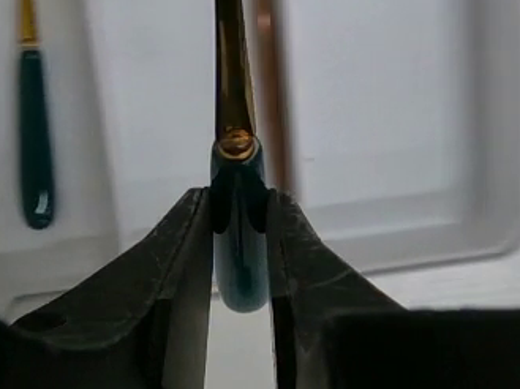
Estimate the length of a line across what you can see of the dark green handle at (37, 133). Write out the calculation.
Physical size ≈ 8.2 cm
Edges: (37, 49), (37, 228)
Apparent size = 228 - 49 = 179 px
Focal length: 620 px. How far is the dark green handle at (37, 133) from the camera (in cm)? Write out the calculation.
Depth = focal length · physical size / apparent size = 620 · 8.2 / 179 = 28.4 cm
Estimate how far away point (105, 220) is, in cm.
29.9
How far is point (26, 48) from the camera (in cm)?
27.4
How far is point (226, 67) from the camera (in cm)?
11.6
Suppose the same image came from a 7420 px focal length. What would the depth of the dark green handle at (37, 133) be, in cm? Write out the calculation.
Depth = focal length · physical size / apparent size = 7420 · 8.2 / 179 = 339.9 cm
